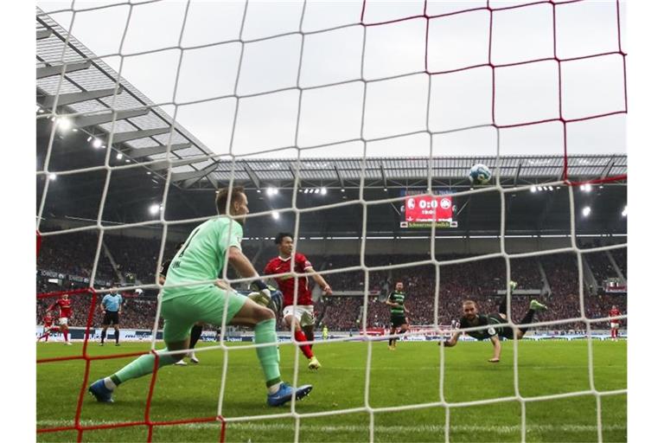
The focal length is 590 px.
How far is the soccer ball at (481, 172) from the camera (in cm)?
759.0
